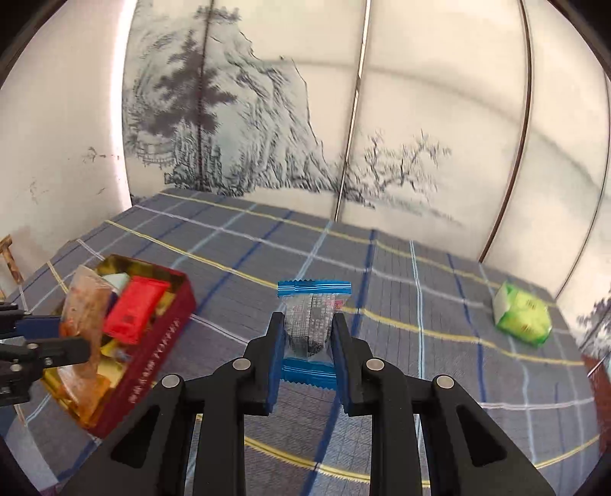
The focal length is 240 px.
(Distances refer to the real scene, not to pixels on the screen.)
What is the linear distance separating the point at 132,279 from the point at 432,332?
435mm

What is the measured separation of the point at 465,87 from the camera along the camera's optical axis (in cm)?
38.4

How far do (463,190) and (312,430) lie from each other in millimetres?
659

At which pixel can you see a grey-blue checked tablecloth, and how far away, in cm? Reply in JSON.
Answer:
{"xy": [382, 285], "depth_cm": 37.8}

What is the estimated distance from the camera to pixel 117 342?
0.631 feet

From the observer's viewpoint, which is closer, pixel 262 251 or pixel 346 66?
pixel 262 251

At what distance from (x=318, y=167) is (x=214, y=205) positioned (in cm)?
31.4

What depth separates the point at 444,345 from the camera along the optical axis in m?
0.280

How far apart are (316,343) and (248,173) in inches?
27.79

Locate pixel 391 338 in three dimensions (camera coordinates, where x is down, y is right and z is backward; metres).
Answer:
(0.107, 0.114, -0.289)

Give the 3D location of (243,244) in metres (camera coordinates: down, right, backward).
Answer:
(-0.028, -0.121, -0.439)

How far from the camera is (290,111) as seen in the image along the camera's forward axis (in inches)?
22.60

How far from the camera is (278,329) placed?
0.100 m

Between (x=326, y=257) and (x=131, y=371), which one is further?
(x=326, y=257)

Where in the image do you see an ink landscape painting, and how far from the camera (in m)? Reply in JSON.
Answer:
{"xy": [267, 133], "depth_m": 0.622}

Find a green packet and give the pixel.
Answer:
[523, 319]

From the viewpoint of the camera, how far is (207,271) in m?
0.360

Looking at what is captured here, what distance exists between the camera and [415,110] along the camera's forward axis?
0.479 m

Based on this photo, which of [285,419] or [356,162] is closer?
[285,419]

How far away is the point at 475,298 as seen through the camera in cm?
37.3
